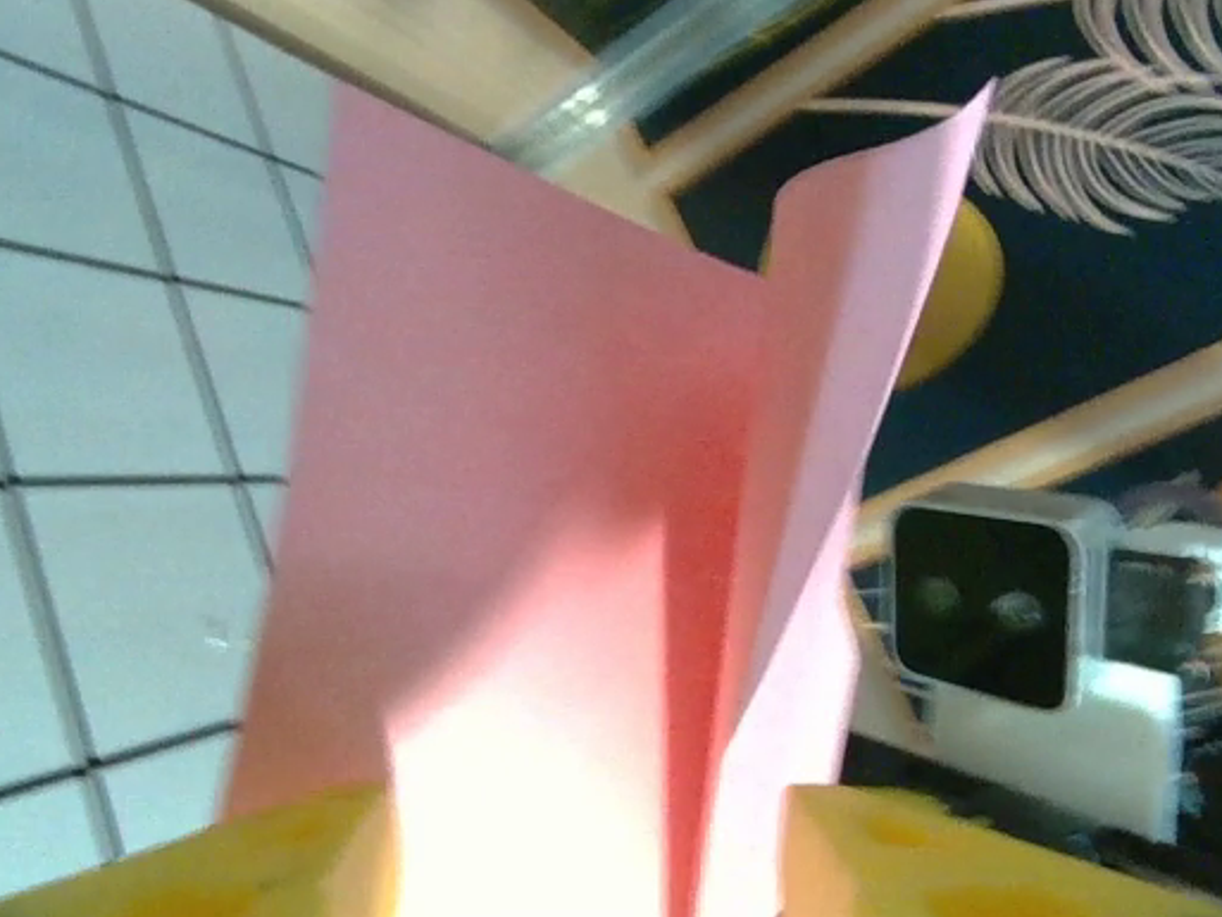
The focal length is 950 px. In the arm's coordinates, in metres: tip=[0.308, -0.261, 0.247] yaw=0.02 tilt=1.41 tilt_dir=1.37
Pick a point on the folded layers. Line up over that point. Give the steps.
Folded layers: pixel (530, 506)
Going straight down, the gripper lands: left of the picture
Error right in the picture ≈ -0.014 m, ignoring height (the point only appears right of the landing spot because of the viewpoint)
Error up in the picture ≈ 0.034 m
Picture right, in the arm's axes = (cos(yaw), sin(yaw)) = (cos(0.02), sin(0.02)) = (1.000, 0.020)
Picture up, in the arm's axes = (-sin(yaw), cos(yaw)) = (-0.020, 1.000)
Move = error right × picture right + error up × picture up = -0.014 × (1.000, 0.020) + 0.034 × (-0.020, 1.000) = (-0.015, 0.034) m
New position = tip + move = (0.308, -0.261) + (-0.015, 0.034) = (0.293, -0.227) m
Length of the move = √((-0.015)² + 0.034²) = 0.037 m
Lined up before moving (within 0.02 m)? 0.037 ≥ 0.02, so no
